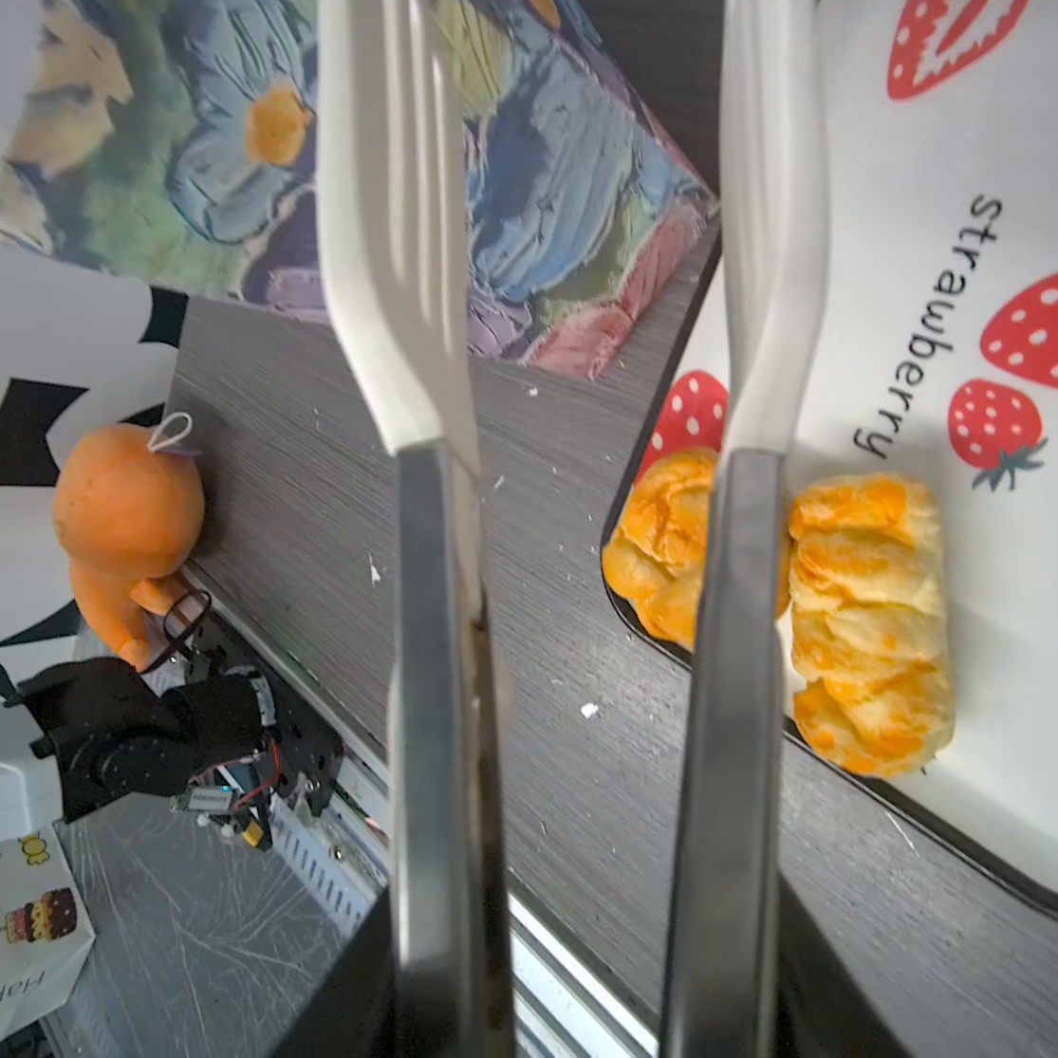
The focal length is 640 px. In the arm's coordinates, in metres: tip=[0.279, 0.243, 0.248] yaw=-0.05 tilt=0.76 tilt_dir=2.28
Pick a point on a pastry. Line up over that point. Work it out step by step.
Pastry: at (873, 708)
Where the gripper would land: (837, 658)
Gap right in the image: about 0.012 m
Gap up in the image: about -0.016 m
Image right, in the arm's axes = (cos(yaw), sin(yaw)) = (cos(-0.05), sin(-0.05)) = (0.999, -0.050)
Image up, in the arm's axes = (-sin(yaw), cos(yaw)) = (0.050, 0.999)
Move = gap right * image right + gap up * image up = 0.012 * (0.999, -0.050) + (-0.016) * (0.050, 0.999) = (0.011, -0.017) m
Target = tip + move = (0.279, 0.243) + (0.011, -0.017) = (0.290, 0.226) m
Distance to move = sqrt(0.011^2 + (-0.017)^2) = 0.02025 m
Lined up before the move (within 0.02 m)? 0.02025 >= 0.02, so no
